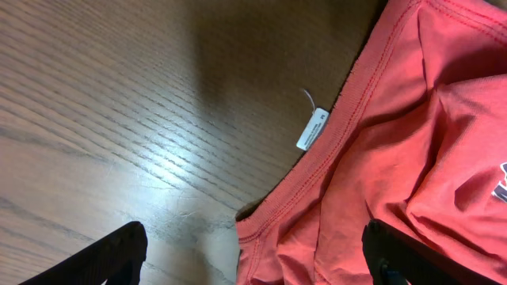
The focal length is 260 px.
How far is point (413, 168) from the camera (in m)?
0.173
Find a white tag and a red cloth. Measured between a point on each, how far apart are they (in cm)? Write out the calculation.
White tag: pixel (315, 125), depth: about 18.6 cm
Red cloth: pixel (398, 166), depth: about 17.2 cm
Gap in the image plane: about 6.0 cm
Depth gap = 18.6 - 17.2 = 1.4 cm
Distance = sqrt(gap in the image plane^2 + depth gap^2) = sqrt(6.0^2 + 1.4^2) = 6.2 cm
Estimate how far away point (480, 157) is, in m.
0.160
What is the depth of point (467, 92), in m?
0.148
